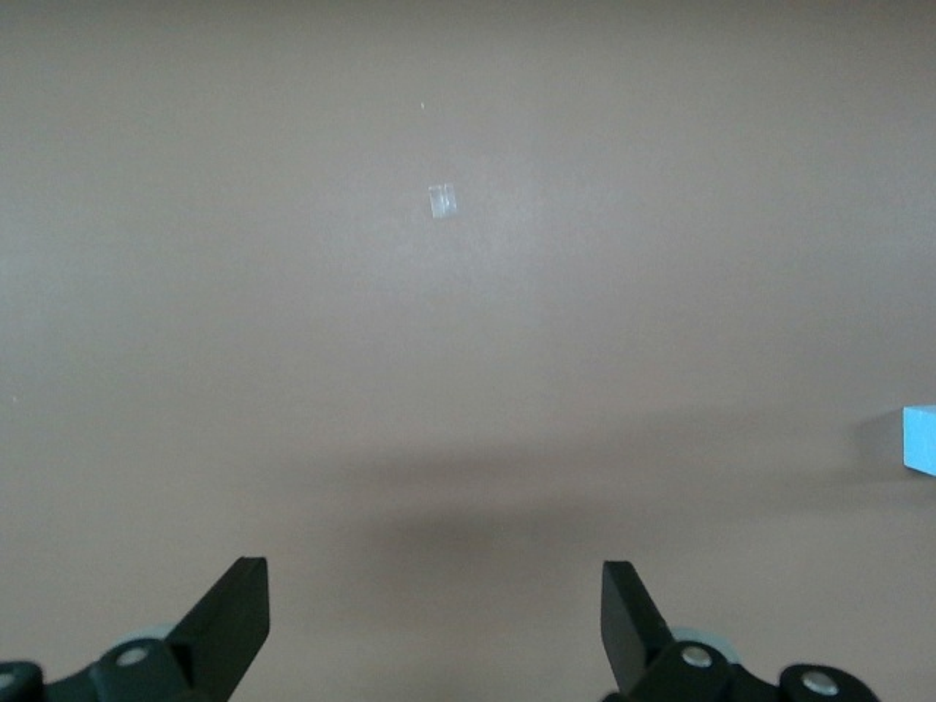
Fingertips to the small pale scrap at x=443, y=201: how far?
43.4 cm

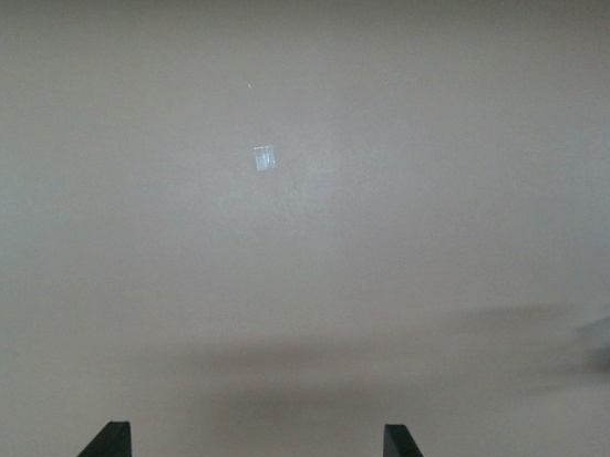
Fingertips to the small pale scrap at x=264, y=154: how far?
43.2 cm

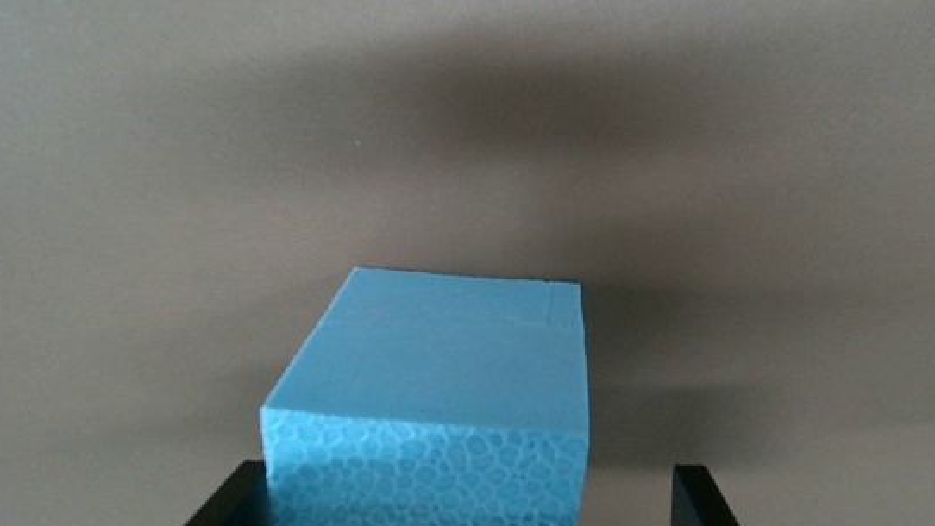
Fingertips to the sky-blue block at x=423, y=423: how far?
5.4 cm

